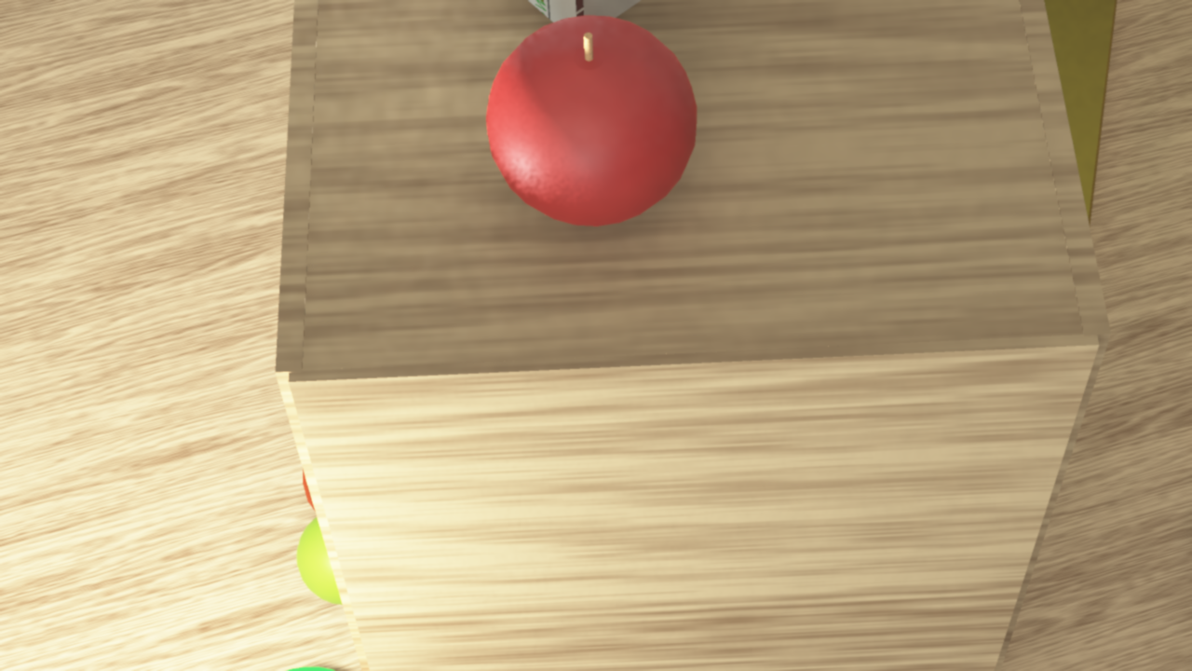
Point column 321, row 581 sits 1.37 m from the camera.
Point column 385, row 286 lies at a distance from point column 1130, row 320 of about 0.96 m.
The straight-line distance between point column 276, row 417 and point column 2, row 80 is 0.39 m.
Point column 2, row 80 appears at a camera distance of 1.67 m.
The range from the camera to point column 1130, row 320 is 1.52 m.
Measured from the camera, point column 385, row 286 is 0.68 m away.
